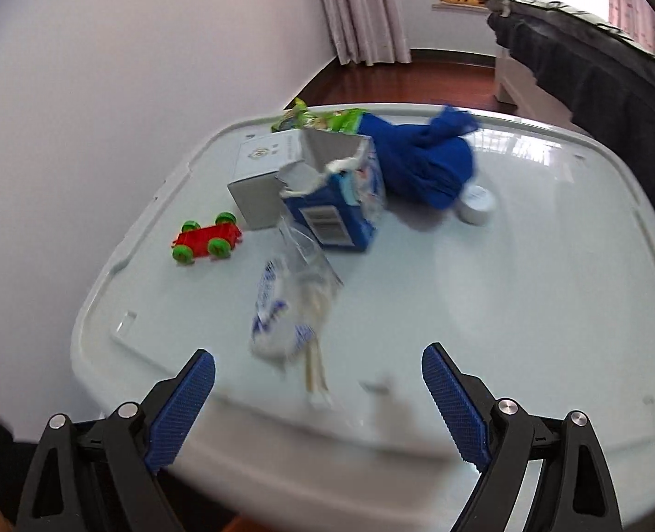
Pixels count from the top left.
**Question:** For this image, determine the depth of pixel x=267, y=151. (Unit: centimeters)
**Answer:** 22.1

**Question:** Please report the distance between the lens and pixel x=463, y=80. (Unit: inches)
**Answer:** 49.2

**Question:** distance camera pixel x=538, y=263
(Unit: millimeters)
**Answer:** 174

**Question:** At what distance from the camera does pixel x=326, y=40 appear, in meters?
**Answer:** 1.368

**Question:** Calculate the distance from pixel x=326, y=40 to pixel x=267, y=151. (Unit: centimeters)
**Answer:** 175.5

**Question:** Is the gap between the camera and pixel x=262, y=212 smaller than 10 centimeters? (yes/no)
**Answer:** no

